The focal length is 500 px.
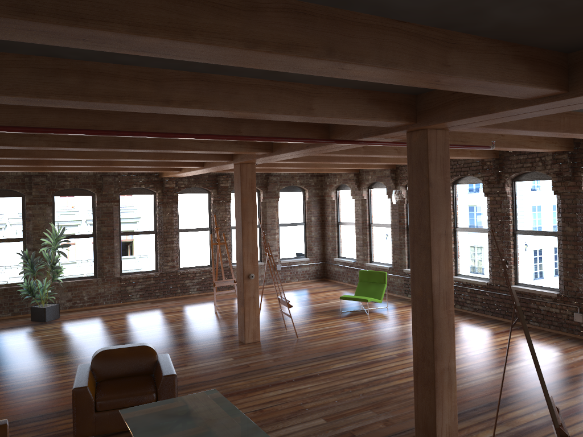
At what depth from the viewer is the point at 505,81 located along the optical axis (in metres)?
3.12

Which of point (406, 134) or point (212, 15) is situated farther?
point (406, 134)

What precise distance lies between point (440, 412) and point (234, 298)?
27.4 ft

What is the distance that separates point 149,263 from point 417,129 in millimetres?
9572

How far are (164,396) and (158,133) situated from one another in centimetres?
295

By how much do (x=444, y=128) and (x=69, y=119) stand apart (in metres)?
3.50

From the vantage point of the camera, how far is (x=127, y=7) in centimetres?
201

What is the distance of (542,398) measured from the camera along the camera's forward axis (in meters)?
6.00

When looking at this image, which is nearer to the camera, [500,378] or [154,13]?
[154,13]

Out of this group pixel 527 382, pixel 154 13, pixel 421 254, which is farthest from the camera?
pixel 527 382

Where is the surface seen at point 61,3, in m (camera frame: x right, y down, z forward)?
(-0.86, -0.72, 1.89)

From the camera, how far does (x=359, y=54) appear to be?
257 cm

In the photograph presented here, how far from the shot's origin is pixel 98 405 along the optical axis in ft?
17.3

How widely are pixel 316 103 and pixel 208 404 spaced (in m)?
2.92

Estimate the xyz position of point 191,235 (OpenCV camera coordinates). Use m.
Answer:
(-2.64, 1.07, 13.32)

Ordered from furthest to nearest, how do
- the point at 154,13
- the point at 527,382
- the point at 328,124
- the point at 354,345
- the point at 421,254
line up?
1. the point at 354,345
2. the point at 527,382
3. the point at 328,124
4. the point at 421,254
5. the point at 154,13

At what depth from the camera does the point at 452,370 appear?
4.88 m

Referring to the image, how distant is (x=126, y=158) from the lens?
25.2 ft

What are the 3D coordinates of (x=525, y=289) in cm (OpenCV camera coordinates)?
(430, 174, 927)

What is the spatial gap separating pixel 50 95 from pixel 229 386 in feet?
15.5

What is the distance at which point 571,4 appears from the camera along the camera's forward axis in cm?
255

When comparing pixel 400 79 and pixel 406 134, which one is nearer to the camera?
pixel 400 79

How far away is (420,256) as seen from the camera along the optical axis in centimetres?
489
